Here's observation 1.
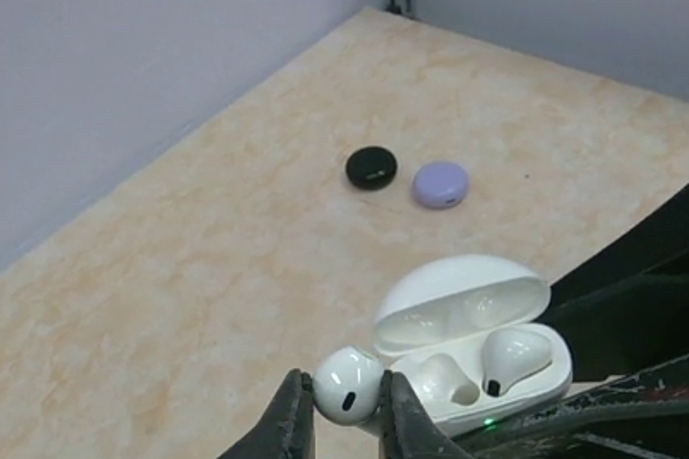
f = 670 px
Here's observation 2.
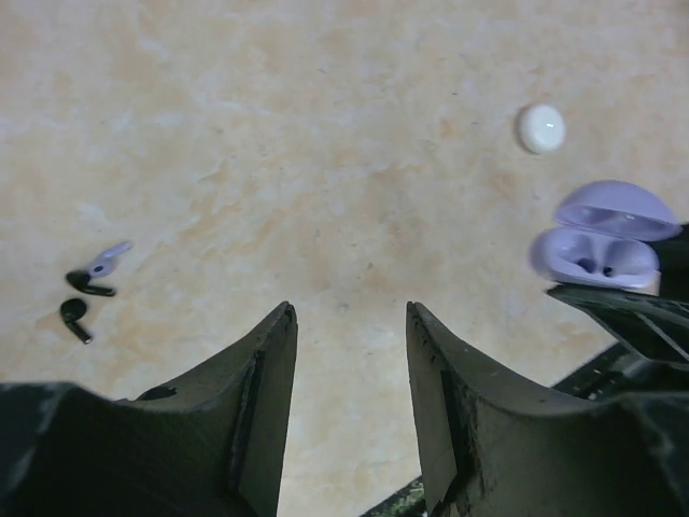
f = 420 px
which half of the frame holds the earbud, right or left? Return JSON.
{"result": "left"}
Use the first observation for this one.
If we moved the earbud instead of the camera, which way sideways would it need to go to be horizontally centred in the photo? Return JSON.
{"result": "left"}
